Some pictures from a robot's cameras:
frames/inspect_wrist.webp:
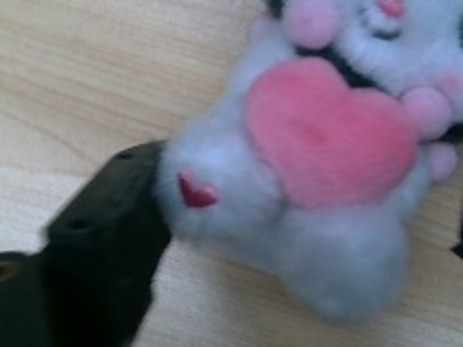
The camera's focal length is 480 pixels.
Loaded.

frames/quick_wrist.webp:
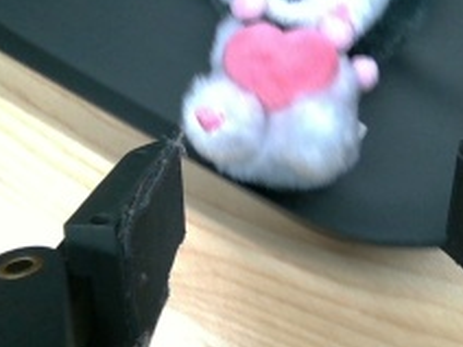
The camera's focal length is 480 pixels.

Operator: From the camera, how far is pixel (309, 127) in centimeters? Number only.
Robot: 12.2
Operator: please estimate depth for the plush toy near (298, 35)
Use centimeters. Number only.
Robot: 13.1
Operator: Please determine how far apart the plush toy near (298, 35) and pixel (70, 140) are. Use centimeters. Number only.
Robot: 9.8
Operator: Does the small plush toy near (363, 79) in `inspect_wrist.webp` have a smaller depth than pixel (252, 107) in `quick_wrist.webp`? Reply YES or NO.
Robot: YES
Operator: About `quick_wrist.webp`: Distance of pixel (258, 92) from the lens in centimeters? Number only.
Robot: 13.0
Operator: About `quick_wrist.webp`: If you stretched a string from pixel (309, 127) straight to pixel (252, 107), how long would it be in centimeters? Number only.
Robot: 1.7
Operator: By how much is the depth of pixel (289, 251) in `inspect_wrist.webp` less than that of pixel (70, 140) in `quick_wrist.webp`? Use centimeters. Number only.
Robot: 10.5
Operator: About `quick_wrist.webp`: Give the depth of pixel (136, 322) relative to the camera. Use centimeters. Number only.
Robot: 7.9
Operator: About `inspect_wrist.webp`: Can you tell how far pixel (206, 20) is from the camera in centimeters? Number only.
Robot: 13.1
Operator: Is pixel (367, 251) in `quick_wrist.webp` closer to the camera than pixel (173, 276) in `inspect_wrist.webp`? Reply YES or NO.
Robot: NO
